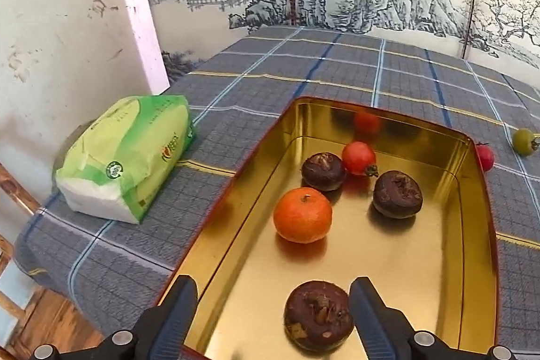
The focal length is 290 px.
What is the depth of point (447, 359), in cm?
6.0
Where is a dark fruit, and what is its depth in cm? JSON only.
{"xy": [318, 322], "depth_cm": 14.7}
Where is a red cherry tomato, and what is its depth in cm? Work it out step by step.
Pixel: (360, 161)
Edges: (359, 141), (359, 175)
Apparent span = 175 − 141 = 34 px
Actual span ≈ 2.9 cm
Distance from the camera = focal length × actual span / apparent span = 290 × 2.9 / 34 = 24.7 cm
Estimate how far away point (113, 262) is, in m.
0.204
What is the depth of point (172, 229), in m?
0.226
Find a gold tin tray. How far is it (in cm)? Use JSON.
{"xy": [430, 265], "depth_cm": 19.0}
